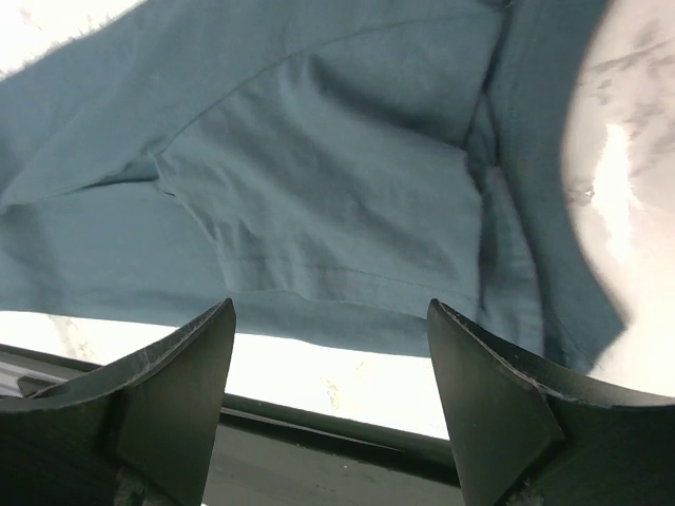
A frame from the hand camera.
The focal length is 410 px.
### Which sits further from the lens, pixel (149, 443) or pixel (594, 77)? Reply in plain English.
The farther one is pixel (594, 77).

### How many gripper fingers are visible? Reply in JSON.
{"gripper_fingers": 2}

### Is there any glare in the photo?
Yes, there is a bright patch of glare on the pale surface at the right.

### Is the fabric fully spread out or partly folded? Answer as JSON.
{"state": "partly folded"}

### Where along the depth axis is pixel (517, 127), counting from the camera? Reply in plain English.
Somewhere near 19.3 cm.

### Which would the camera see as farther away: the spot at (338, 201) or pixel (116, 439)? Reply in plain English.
My answer is the spot at (338, 201).

